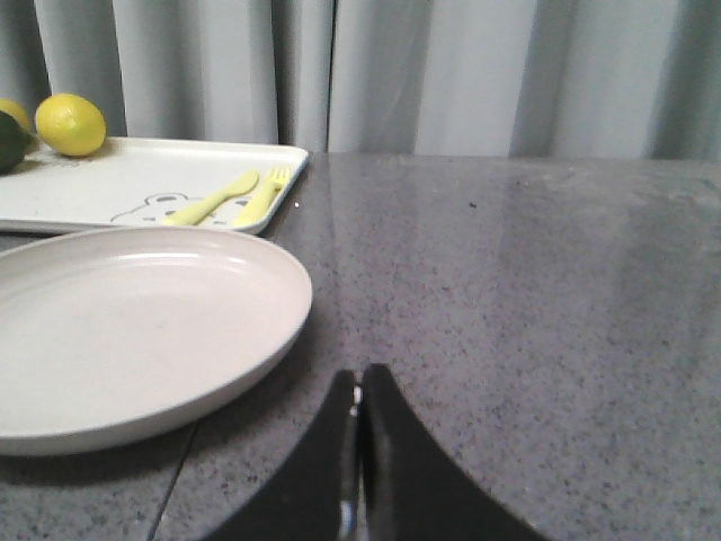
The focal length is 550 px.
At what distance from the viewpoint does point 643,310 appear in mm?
343

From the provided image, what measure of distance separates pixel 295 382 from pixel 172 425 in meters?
0.07

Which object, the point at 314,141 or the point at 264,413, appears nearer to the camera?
the point at 264,413

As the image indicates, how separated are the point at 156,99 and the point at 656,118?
2.006ft

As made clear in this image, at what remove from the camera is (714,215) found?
506 millimetres

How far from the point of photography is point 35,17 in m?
0.68

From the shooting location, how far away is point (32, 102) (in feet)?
2.32

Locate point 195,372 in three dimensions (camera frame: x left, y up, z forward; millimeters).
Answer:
(77, -55, 267)

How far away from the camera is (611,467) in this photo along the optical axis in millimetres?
225

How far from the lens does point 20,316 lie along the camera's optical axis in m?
0.31

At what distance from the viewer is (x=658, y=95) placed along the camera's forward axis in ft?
2.20

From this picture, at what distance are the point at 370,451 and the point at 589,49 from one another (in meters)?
0.71

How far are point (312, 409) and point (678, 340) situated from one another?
20.9 centimetres

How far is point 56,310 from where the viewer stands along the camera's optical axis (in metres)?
0.32

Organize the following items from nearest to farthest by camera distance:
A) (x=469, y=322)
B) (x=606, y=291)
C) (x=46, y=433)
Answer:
(x=46, y=433) < (x=469, y=322) < (x=606, y=291)

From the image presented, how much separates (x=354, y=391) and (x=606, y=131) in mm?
702

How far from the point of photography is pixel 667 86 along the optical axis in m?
0.67

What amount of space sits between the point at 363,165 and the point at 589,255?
0.30 m

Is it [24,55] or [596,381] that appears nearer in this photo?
[596,381]

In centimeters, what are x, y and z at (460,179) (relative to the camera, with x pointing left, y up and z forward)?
(-11.1, 8.3, 59.7)

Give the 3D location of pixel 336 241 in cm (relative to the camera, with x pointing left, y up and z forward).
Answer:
(1.6, 1.2, 43.1)

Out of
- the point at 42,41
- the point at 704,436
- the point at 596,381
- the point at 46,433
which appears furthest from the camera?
the point at 42,41

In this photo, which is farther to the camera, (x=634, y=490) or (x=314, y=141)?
(x=314, y=141)
